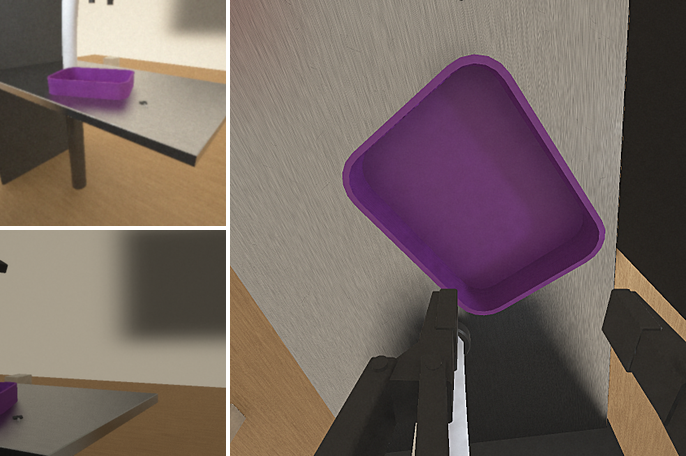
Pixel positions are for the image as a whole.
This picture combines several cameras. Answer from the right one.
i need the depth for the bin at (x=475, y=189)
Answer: About 38.1 cm
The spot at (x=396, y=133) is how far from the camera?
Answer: About 34.8 cm
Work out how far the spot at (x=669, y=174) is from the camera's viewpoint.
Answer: About 80.9 cm
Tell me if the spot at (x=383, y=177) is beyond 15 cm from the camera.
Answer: Yep
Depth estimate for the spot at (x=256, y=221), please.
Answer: About 40.5 cm
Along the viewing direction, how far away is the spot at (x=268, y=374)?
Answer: About 160.4 cm
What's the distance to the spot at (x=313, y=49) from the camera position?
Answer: About 31.1 cm
